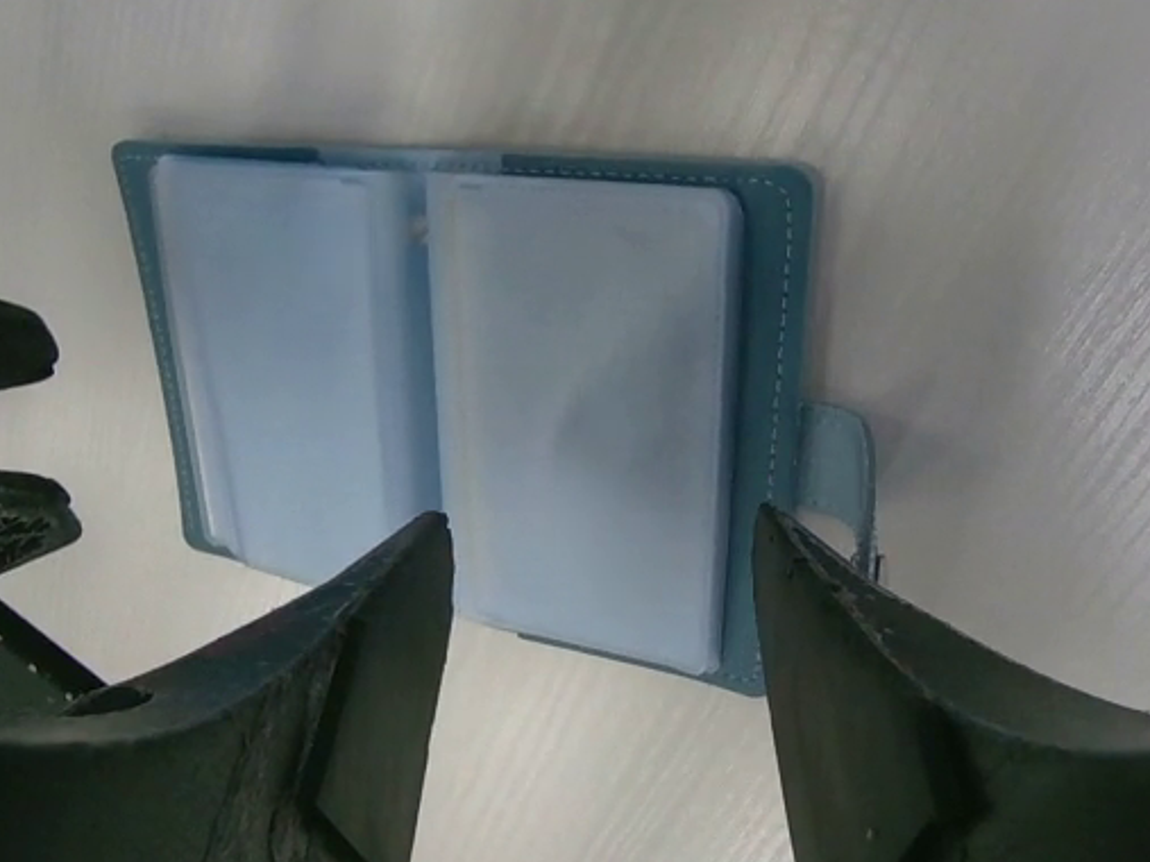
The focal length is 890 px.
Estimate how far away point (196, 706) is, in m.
0.072
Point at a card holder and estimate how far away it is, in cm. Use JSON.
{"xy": [538, 345], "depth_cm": 16.8}
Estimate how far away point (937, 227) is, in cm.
14.3
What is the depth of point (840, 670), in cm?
9.2
